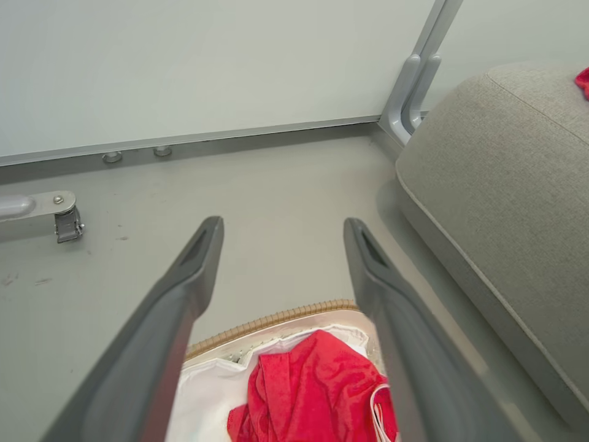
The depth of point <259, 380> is 35.1cm.
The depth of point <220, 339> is 30.1cm.
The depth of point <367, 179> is 73.5cm.
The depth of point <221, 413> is 34.5cm.
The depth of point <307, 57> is 57.4cm.
